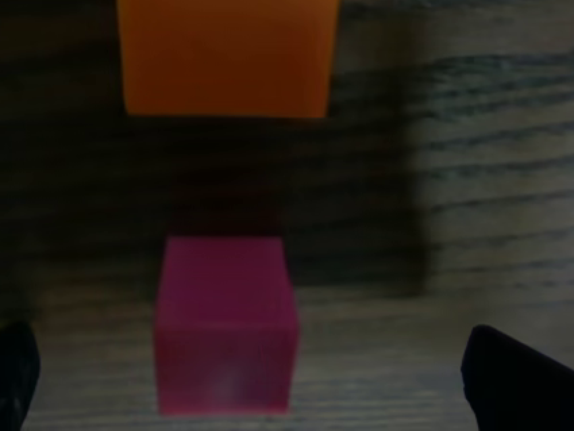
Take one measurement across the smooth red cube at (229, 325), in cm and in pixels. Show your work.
Physical size ≈ 2.5 cm
Edges: (155, 325), (297, 325)
Size in the image = 297 − 155 = 142 px
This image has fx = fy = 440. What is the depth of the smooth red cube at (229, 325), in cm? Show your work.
Depth = focal length × physical size ÷ size in the image = 440 × 2.5 ÷ 142 = 7.7 cm
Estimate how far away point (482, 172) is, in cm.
9.3
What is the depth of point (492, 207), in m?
0.097
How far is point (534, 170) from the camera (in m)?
0.093
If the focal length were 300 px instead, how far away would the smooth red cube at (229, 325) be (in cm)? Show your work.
Depth = focal length × physical size ÷ size in the image = 300 × 2.5 ÷ 142 = 5.3 cm
